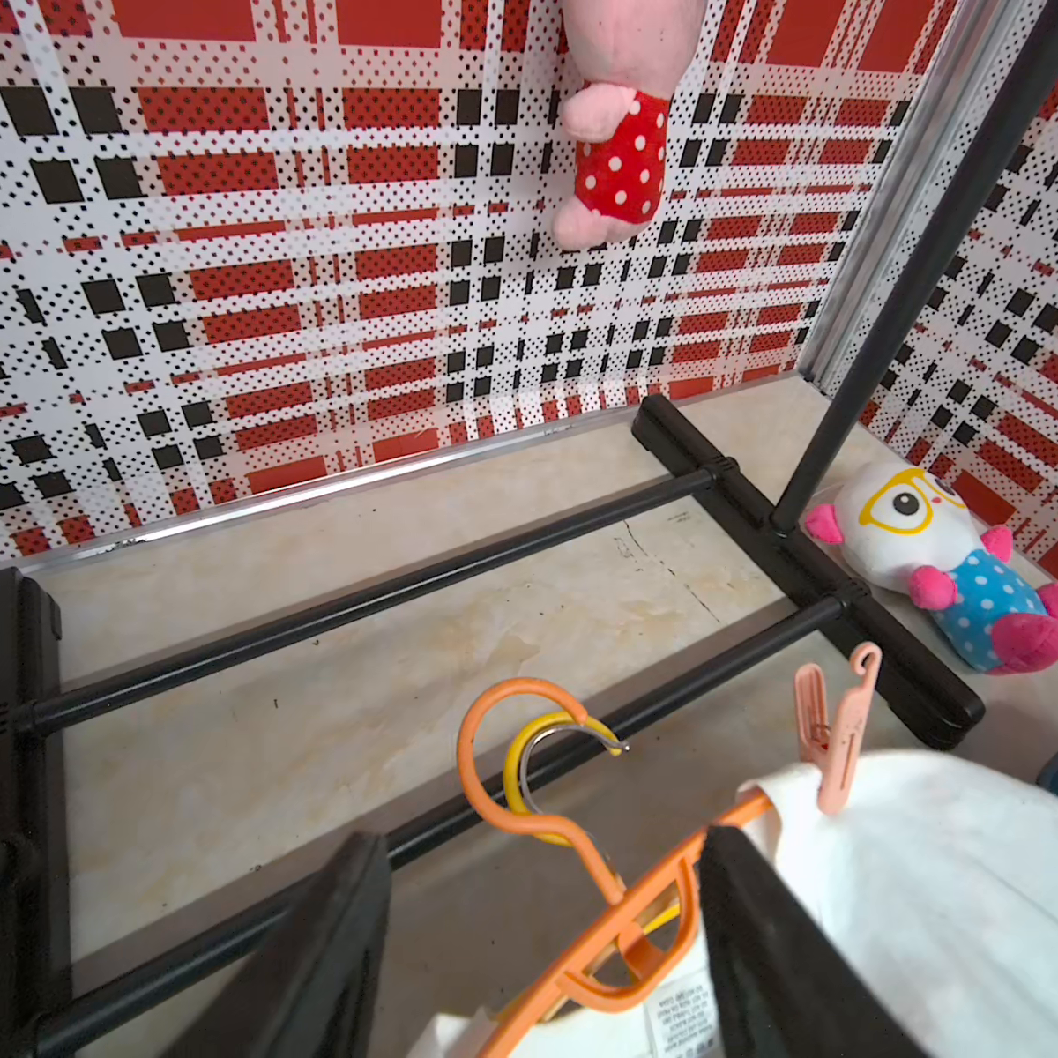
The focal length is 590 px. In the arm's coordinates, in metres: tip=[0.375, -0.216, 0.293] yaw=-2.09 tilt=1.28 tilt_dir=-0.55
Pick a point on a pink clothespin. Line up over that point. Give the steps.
Pink clothespin: at (828, 736)
Spot straight below the gripper: (490, 1025)
Gap right in the picture ~ 0.143 m
Gap up in the picture ~ 0.097 m
Picture right, in the arm's axes = (cos(yaw), sin(yaw)) = (cos(-2.09), sin(-2.09)) = (-0.496, -0.868)
Picture up, in the arm's axes = (-sin(yaw), cos(yaw)) = (0.868, -0.496)
Move = gap right * picture right + gap up * picture up = 0.143 * (-0.496, -0.868) + 0.097 * (0.868, -0.496) = (0.013, -0.172) m
New position = tip + move = (0.375, -0.216) + (0.013, -0.172) = (0.388, -0.388) m
Length of the move = sqrt(0.013**2 + (-0.172)**2) = 0.172 m
Already lined up (within 0.02 m)? 0.172 >= 0.02, so no
